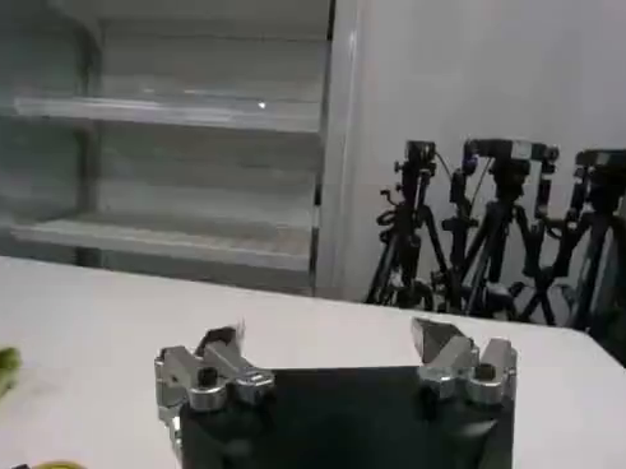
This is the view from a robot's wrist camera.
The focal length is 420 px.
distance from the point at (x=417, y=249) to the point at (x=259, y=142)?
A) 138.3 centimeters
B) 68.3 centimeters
B
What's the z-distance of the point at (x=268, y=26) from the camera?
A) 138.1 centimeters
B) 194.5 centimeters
A
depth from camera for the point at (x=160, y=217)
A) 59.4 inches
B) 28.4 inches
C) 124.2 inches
A
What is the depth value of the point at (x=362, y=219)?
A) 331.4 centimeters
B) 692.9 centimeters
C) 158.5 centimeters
C
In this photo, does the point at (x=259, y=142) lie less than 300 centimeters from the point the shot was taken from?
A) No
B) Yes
B
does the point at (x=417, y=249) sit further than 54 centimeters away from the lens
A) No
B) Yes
B
